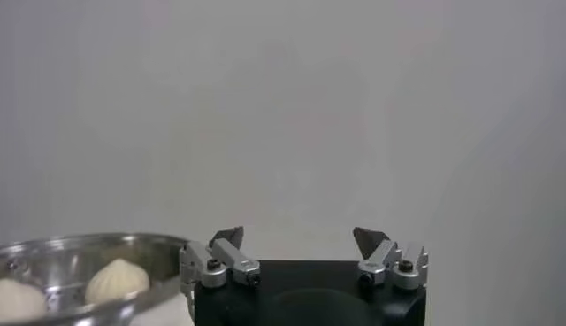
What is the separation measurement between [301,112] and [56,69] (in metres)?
0.696

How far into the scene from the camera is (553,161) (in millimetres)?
488

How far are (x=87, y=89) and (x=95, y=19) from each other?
181 millimetres

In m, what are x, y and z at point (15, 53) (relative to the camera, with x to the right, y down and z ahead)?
(-0.769, -0.313, 0.818)

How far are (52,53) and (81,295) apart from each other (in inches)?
27.68

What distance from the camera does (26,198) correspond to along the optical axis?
2.597ft

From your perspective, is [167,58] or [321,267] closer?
[321,267]

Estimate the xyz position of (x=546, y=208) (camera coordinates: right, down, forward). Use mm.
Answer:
(443, 75, 490)

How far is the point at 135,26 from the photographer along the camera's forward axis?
71.3 centimetres

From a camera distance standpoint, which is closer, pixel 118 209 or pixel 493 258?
pixel 493 258

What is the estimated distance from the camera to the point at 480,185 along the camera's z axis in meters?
0.515

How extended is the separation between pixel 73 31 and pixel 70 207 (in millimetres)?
465

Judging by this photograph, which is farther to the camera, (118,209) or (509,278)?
(118,209)

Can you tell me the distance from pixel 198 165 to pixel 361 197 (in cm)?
36.5

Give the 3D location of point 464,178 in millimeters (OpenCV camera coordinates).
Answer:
(324, 26, 522)

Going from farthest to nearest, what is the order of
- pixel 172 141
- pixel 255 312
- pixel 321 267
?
pixel 172 141 > pixel 321 267 > pixel 255 312

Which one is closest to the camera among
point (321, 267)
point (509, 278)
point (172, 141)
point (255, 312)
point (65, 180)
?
point (255, 312)

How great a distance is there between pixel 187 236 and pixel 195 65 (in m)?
0.396

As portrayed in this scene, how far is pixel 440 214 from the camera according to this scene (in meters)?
0.531

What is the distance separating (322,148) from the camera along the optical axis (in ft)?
1.932

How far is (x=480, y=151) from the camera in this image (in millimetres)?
516

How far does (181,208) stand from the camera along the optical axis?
66.9 cm

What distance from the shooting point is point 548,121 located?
1.609 feet
